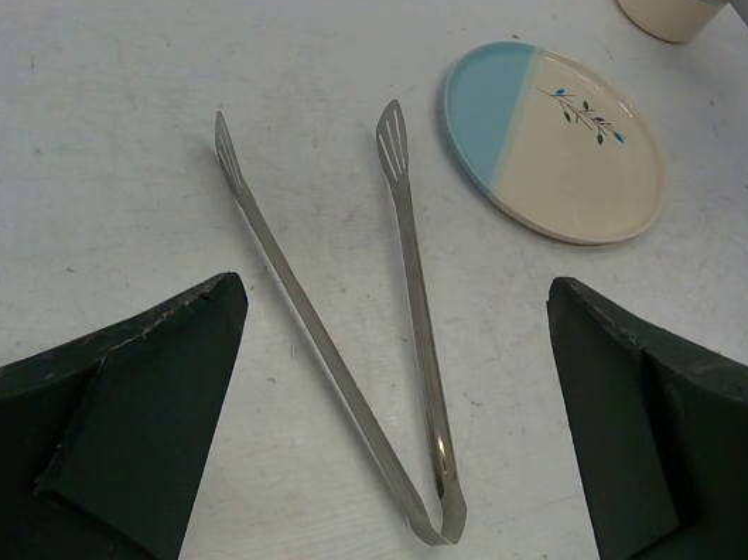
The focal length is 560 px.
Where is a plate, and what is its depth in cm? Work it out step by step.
Location: (547, 139)
Opposite edges: (453, 70), (653, 220)
Size in pixels = sqrt((653 - 453)^2 + (220 - 70)^2) = 250 px
True size ≈ 20.6 cm
Distance from the camera = focal length * true size / size in pixels = 560 * 20.6 / 250 = 46.1 cm
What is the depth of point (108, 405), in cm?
8.6
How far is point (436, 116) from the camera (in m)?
0.45
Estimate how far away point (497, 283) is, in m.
0.38
